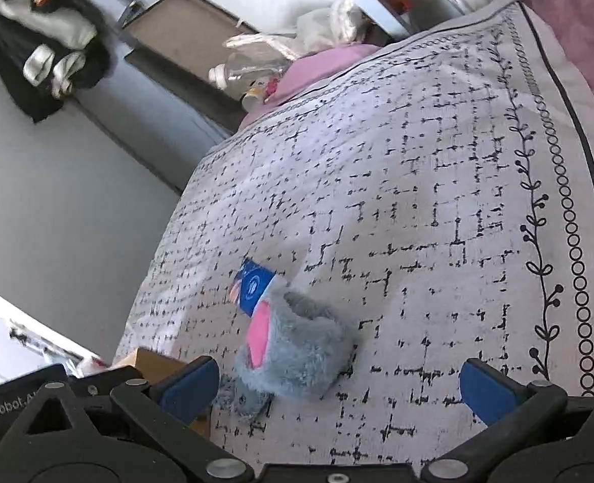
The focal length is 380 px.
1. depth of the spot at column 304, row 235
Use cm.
around 41.6 centimeters
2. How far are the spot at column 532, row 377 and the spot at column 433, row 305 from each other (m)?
around 0.096 meters
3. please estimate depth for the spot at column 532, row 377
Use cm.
around 18.7 centimeters
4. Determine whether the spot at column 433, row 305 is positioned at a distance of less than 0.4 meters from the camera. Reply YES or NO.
YES
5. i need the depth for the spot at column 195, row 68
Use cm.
around 91.7 centimeters
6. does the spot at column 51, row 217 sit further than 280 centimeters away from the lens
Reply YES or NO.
NO
